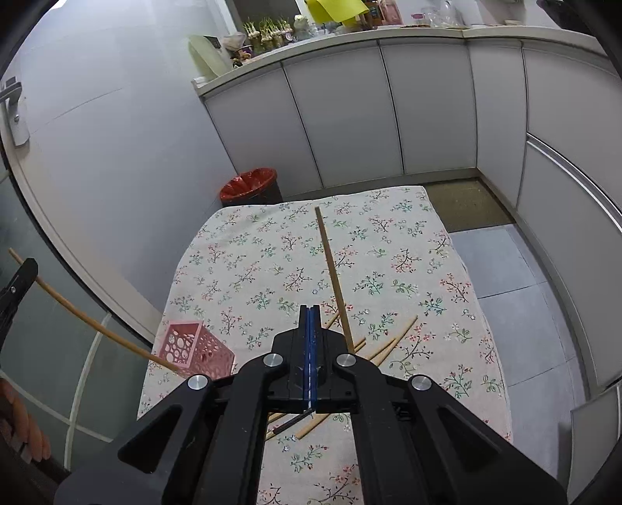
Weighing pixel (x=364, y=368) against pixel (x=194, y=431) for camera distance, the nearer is pixel (x=194, y=431).
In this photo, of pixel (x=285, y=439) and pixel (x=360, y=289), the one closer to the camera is pixel (x=285, y=439).
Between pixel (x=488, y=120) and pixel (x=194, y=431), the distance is 115 centimeters.
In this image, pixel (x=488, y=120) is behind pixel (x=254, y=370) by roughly 59 centimeters.
